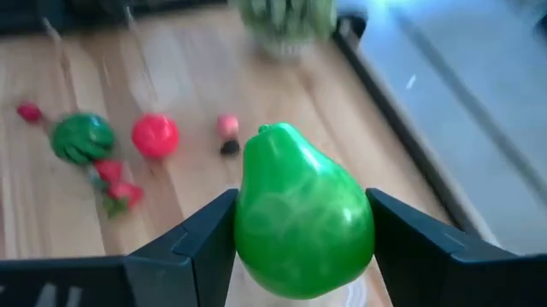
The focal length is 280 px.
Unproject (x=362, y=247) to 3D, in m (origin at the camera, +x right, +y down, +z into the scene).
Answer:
(0.026, 0.028, 0.082)

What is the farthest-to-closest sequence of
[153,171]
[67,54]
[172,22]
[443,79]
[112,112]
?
1. [443,79]
2. [172,22]
3. [67,54]
4. [112,112]
5. [153,171]

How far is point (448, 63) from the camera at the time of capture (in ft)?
6.30

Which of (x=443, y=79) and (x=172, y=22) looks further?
(x=443, y=79)

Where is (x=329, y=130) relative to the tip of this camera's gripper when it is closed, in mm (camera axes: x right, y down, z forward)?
(70, -56, 311)

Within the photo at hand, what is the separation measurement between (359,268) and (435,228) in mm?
25

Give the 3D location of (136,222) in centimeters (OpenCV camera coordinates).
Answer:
(-16.4, 7.9, 32.2)

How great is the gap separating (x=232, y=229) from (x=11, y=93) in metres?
0.46

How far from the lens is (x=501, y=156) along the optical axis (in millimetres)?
1639

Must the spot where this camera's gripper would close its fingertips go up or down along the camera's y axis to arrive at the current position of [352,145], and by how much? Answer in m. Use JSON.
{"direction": "up", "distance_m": 0.033}

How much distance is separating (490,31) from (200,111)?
8.727ft

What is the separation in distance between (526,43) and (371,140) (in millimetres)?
2614

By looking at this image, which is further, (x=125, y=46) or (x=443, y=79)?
(x=443, y=79)

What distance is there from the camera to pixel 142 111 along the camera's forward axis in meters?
0.39

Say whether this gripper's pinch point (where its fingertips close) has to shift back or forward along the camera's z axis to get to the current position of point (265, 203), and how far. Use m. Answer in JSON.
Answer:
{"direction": "back", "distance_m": 0.027}

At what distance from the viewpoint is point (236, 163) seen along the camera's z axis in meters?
0.37

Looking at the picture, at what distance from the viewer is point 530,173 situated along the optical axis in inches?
63.52

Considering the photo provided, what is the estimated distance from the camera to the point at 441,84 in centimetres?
181.9

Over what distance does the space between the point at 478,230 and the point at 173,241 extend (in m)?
0.44

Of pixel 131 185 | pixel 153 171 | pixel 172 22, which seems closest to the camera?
pixel 131 185

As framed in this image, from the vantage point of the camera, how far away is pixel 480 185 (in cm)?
152.7

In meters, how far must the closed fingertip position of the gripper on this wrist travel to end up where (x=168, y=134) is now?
0.27

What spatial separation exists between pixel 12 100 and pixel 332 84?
0.46m

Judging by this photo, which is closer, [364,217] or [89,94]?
[364,217]

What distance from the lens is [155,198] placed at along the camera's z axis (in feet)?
1.10

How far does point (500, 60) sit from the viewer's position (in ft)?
6.61

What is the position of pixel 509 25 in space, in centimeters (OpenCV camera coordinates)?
(187.8, -104.6, 220.6)
